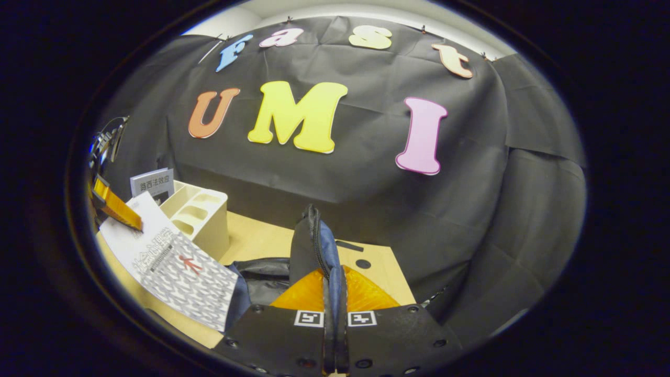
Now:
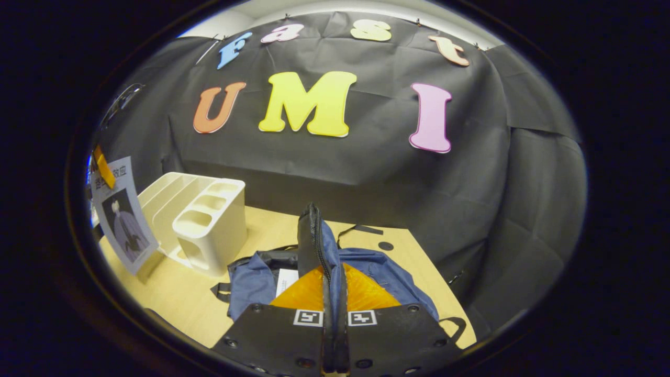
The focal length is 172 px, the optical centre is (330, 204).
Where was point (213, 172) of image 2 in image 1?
[202, 179]
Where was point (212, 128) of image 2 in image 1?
[206, 133]
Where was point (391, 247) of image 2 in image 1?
[369, 265]
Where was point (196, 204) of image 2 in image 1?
[182, 214]
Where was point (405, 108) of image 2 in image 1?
[396, 125]
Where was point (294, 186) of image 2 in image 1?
[278, 199]
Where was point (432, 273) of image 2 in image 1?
[405, 293]
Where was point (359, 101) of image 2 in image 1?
[348, 115]
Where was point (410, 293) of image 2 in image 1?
hidden
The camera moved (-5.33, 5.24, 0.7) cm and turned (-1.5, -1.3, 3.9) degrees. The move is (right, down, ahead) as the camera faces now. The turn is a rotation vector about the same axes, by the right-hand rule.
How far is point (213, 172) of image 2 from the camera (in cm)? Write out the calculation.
Match in image 1: (202, 179)
Lens distortion: too large to triangulate
Depth ≈ 67.9 cm
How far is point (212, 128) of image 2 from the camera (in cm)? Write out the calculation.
Match in image 1: (206, 133)
Lens distortion: too large to triangulate
Depth ≈ 61.4 cm
